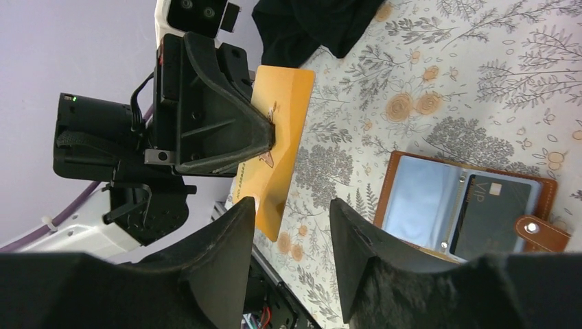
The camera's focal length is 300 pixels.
<question>how far r the fingers from the gold card at (283, 85)</question>
<answer>0.059 m.</answer>
<question>what's the forward distance to the card holder at (425, 186) from the fingertips along the gripper's axis</question>
<answer>0.112 m.</answer>
<question>For the next grasp on the card holder at (425, 186), shift left or shift right?</question>
<answer>Right.</answer>
<question>I need to center on the wallet at (463, 210). Shift left or right?</question>
<answer>Right.</answer>
